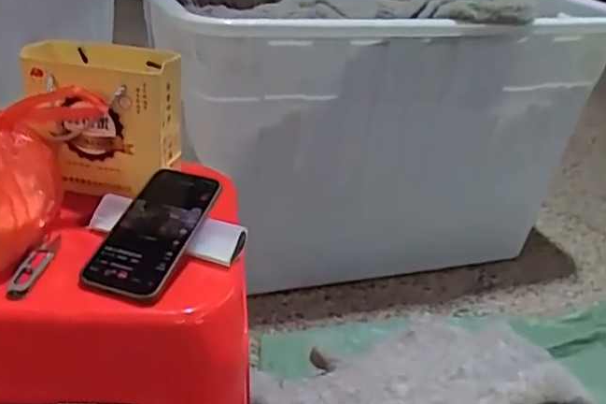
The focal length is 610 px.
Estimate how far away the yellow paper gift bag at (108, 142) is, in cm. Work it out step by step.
Edges: (24, 93), (181, 93)
Real span ≈ 16.9 cm
Apparent span = 181 - 24 = 157 px
Distance from the camera = focal length * real span / apparent span = 610 * 16.9 / 157 = 65.7 cm
